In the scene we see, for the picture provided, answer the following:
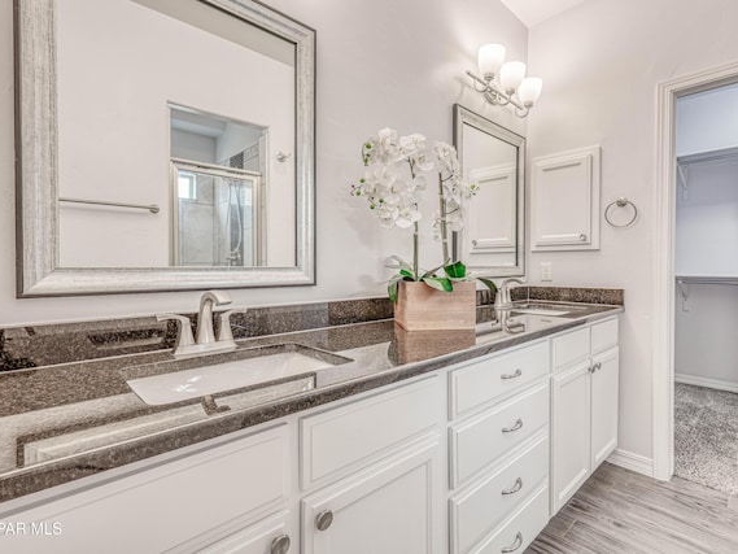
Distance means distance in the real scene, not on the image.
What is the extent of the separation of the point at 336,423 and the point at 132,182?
31.3 inches

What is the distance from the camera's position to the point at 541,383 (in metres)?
1.36

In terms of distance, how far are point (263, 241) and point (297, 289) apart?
0.20 m

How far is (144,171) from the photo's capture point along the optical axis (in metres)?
1.05

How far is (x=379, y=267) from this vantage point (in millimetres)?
1600

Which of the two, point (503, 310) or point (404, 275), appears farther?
point (503, 310)

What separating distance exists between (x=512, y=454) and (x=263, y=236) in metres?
1.05

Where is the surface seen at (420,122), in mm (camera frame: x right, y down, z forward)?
(235, -690, 1760)

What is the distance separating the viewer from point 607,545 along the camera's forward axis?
1.46m

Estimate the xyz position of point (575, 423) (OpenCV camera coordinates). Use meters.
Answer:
(0.85, 0.60, 1.59)

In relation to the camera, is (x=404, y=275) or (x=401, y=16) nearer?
(x=404, y=275)

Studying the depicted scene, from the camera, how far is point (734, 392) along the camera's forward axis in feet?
9.72

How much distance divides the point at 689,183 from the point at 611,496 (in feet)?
9.04

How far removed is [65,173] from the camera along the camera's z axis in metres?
0.94

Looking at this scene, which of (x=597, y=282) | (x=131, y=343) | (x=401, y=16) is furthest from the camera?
(x=597, y=282)

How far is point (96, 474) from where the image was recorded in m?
0.50

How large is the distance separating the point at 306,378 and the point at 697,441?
2605mm

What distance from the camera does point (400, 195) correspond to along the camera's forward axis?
132 cm

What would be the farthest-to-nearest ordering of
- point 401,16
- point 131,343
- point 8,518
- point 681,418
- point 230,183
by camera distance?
point 681,418 → point 401,16 → point 230,183 → point 131,343 → point 8,518

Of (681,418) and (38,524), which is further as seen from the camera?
(681,418)

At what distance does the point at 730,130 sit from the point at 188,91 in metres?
3.81

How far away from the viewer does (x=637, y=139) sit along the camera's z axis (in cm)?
197

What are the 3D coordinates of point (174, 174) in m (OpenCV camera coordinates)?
(-0.52, -0.28, 1.09)
